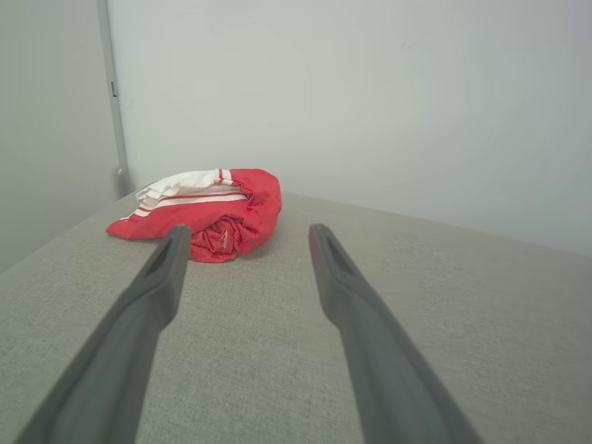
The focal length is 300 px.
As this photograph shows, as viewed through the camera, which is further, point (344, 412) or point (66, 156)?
point (66, 156)

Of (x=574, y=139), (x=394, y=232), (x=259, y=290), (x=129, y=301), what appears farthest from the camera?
(x=574, y=139)

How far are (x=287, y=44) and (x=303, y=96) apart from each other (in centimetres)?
10.8

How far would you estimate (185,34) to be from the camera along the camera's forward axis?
639 millimetres

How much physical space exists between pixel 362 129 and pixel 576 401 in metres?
0.54

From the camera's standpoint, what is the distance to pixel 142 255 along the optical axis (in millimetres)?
325

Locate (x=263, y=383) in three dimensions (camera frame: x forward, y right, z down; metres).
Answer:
(0.226, -0.024, 0.120)

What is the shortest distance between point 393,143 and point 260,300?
0.51m

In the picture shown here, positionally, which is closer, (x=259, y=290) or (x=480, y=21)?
(x=259, y=290)

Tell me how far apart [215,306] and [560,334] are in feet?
1.08

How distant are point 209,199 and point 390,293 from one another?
0.22m

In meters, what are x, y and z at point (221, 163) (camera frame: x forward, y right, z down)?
(0.759, -0.191, -0.151)

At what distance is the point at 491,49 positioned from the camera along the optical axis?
558mm

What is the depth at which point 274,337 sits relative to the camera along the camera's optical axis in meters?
0.26

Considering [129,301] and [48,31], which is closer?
[129,301]

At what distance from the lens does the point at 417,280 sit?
0.35m

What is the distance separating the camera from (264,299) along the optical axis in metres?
0.29

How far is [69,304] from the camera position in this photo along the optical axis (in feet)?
0.84

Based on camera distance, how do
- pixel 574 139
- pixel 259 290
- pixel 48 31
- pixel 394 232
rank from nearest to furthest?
1. pixel 259 290
2. pixel 394 232
3. pixel 48 31
4. pixel 574 139

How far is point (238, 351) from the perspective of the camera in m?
0.24

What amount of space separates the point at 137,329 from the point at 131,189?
92.8 centimetres

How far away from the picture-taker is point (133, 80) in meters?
0.71

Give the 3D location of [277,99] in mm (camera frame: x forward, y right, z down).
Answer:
(670, -42, -274)
